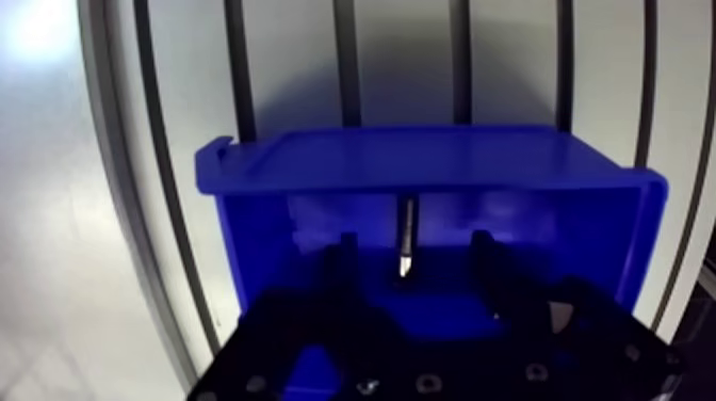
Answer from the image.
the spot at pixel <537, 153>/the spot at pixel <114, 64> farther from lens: the spot at pixel <114, 64>
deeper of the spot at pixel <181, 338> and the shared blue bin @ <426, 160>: the spot at pixel <181, 338>
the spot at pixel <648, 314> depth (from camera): 0.205 meters
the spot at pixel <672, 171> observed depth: 0.169 meters
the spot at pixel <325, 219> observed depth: 0.199 meters
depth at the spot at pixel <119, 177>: 0.197 meters
